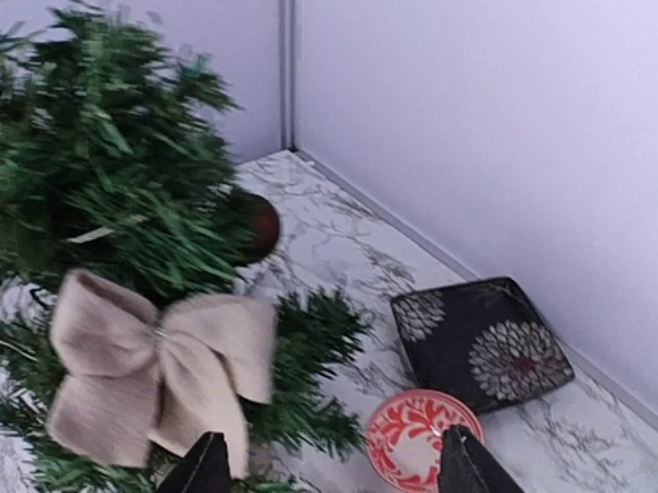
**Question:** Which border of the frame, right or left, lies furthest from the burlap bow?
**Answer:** right

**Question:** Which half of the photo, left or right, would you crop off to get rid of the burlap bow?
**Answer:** left

